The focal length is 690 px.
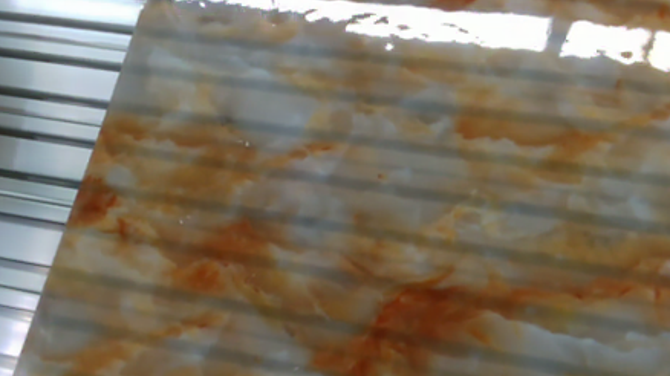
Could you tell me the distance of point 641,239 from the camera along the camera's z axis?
54.5 centimetres

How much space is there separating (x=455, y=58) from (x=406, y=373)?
0.28m

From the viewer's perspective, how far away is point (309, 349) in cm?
53.4

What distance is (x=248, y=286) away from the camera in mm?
558

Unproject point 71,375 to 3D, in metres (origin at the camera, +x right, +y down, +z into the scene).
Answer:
(-0.214, 0.152, 0.543)

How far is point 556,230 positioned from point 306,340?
0.701 feet

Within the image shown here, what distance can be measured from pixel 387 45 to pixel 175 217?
243 mm

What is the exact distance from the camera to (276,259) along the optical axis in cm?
56.4

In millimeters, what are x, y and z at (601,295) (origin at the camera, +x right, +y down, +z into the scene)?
(200, 82, 532)

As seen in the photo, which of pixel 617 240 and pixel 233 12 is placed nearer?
pixel 617 240

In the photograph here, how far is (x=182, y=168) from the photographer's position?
602 mm

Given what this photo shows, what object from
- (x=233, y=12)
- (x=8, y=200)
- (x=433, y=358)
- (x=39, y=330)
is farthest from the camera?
(x=233, y=12)

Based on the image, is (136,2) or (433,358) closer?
(433,358)

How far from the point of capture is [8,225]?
0.60 m

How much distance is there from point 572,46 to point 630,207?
149 mm

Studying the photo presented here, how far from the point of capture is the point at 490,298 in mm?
538

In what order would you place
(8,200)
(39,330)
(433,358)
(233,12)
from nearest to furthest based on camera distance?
1. (433,358)
2. (39,330)
3. (8,200)
4. (233,12)

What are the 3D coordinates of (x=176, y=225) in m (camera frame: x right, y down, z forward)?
(-0.135, 0.032, 0.583)

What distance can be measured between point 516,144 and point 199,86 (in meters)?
0.28

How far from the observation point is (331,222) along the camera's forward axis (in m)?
0.57

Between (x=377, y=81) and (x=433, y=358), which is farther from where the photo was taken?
(x=377, y=81)

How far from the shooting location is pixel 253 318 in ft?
1.80

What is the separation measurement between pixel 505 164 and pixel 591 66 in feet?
0.38
